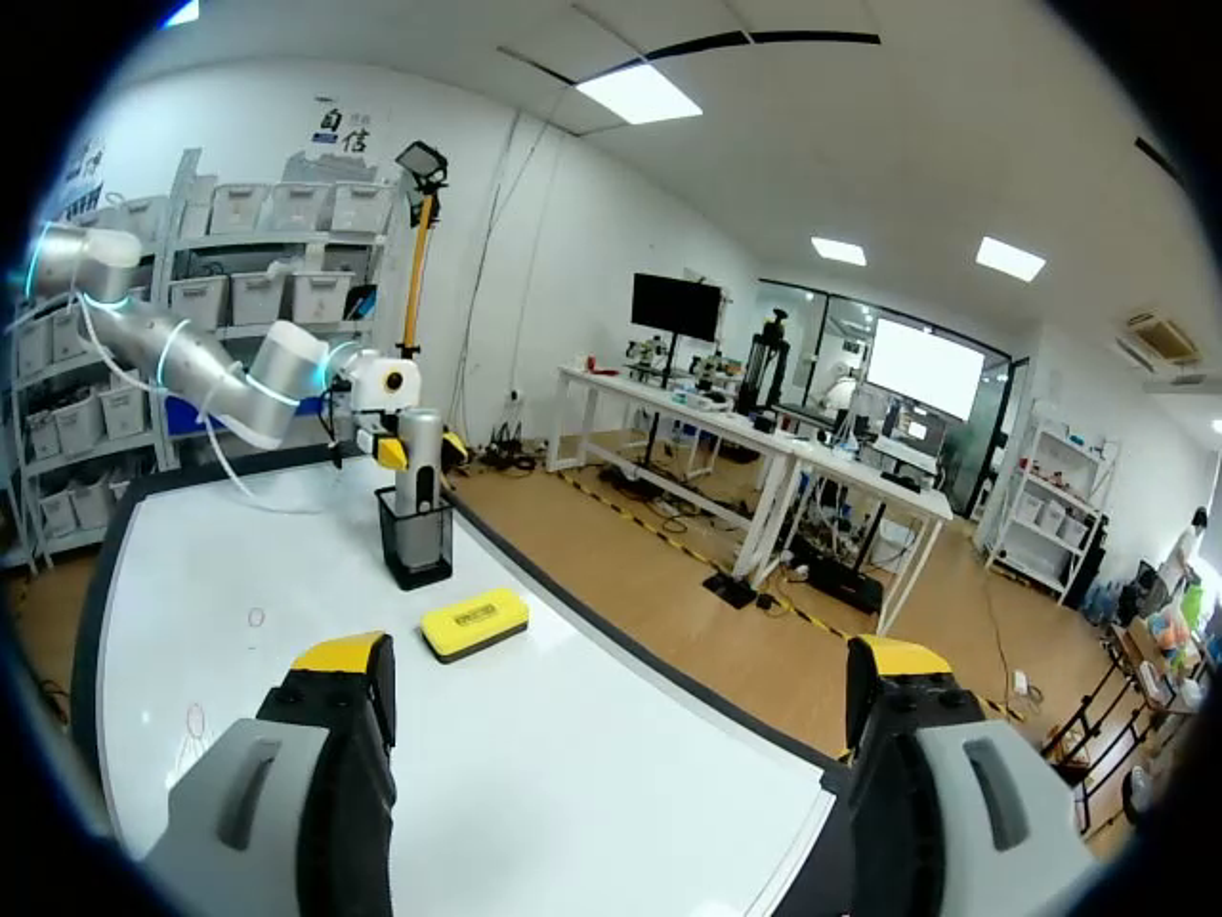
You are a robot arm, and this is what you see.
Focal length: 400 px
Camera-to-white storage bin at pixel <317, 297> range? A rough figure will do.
1219 mm
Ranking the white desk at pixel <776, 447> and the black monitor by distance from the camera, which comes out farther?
the black monitor
